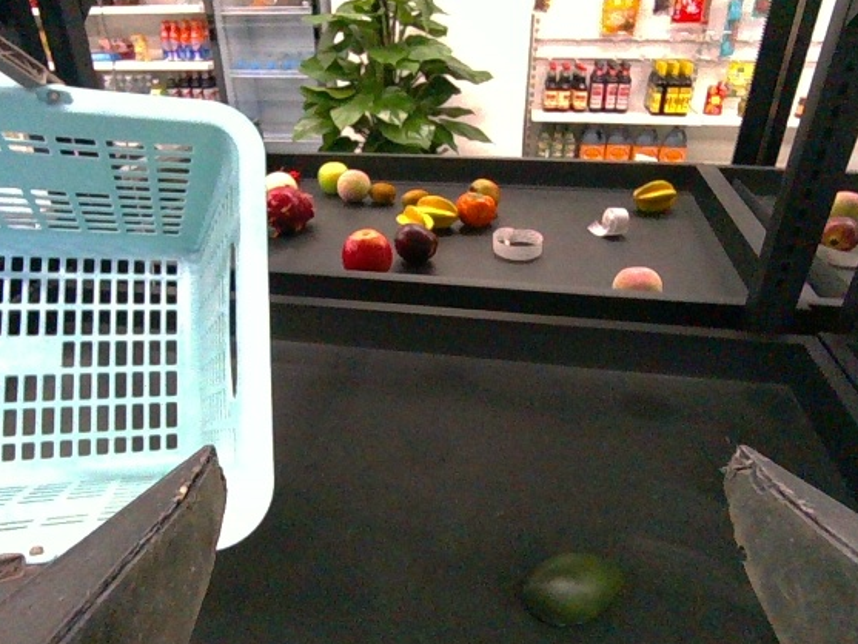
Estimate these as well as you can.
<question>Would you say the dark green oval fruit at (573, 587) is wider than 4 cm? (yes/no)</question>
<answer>Yes</answer>
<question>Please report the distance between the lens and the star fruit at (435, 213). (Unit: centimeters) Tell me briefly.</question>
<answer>That's 131.1 cm.</answer>
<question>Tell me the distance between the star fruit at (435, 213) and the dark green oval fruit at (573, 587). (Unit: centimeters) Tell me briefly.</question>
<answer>Close to 91.3 cm.</answer>
